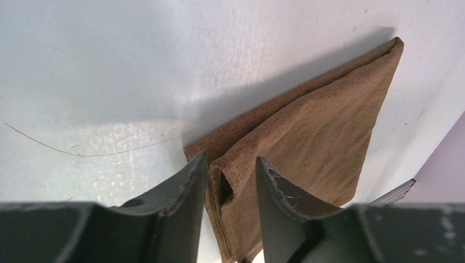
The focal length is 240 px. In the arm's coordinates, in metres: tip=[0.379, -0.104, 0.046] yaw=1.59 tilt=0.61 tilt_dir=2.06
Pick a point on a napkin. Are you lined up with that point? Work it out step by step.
Napkin: at (318, 132)
Where the gripper would land if lowered straight down: (207, 134)
Gap right in the image: about 0.122 m
Gap up in the image: about -0.040 m
Image right, in the arm's axes = (cos(yaw), sin(yaw)) = (cos(1.59), sin(1.59)) = (-0.019, 1.000)
Image up, in the arm's axes = (-sin(yaw), cos(yaw)) = (-1.000, -0.019)
Move = gap right * image right + gap up * image up = 0.122 * (-0.019, 1.000) + (-0.040) * (-1.000, -0.019) = (0.038, 0.123) m
Goal = tip + move = (0.379, -0.104) + (0.038, 0.123) = (0.417, 0.019) m
Distance to move = sqrt(0.038^2 + 0.123^2) = 0.129 m
Lined up (within 0.02 m)? 0.129 >= 0.02, so no
